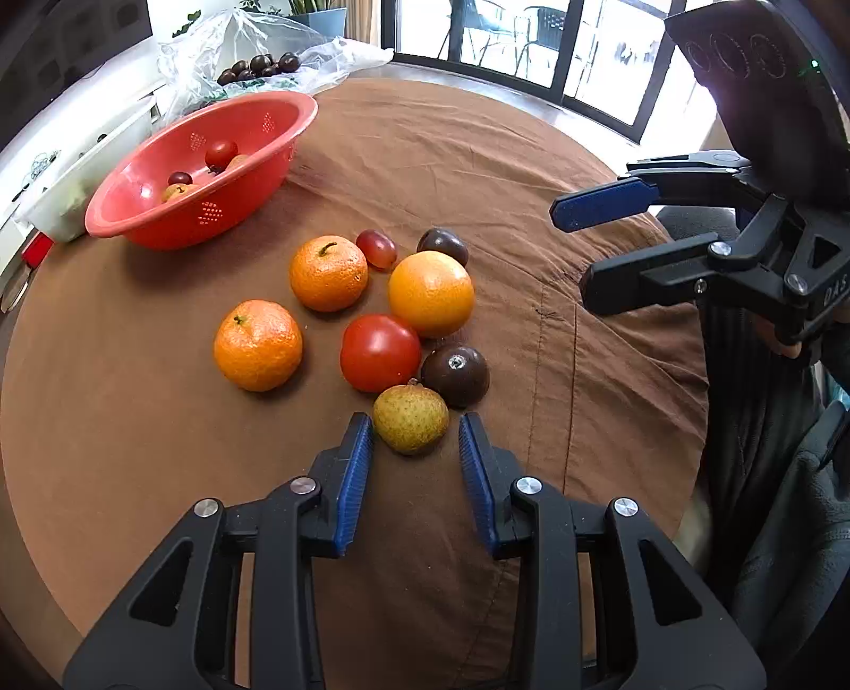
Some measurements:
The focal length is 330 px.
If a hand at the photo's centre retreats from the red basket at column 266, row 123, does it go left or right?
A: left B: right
B
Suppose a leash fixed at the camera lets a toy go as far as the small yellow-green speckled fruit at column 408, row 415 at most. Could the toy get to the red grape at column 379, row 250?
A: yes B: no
B
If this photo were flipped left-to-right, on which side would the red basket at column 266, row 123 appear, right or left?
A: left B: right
B
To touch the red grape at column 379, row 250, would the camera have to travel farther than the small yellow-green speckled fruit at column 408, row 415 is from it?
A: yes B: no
A
